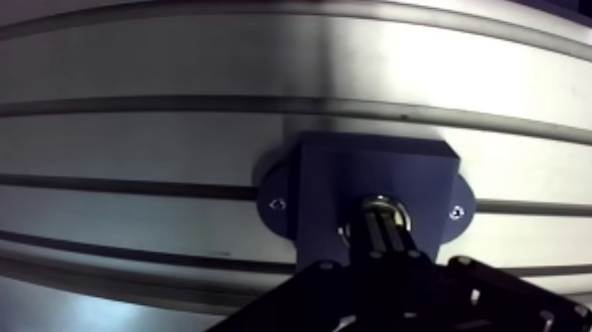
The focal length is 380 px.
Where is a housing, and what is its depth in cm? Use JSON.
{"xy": [327, 174], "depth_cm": 17.3}
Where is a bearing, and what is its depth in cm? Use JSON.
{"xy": [384, 206], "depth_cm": 17.5}
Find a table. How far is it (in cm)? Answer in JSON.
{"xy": [138, 139], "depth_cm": 19.3}
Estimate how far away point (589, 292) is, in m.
0.238
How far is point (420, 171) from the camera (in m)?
0.173
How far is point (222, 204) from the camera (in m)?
0.209
